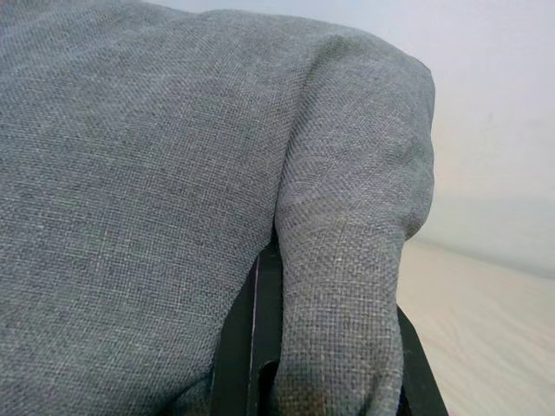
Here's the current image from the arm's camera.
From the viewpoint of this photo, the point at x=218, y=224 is 91mm away.
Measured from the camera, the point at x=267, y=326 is 69mm away.
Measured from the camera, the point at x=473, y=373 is 568mm away.
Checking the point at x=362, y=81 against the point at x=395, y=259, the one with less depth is the point at x=395, y=259.
